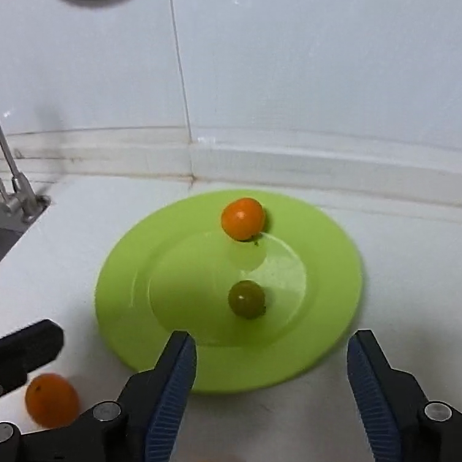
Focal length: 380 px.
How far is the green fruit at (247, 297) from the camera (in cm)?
29.0
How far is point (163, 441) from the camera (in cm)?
7.8
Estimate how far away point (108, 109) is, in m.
0.419
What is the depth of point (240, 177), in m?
0.427
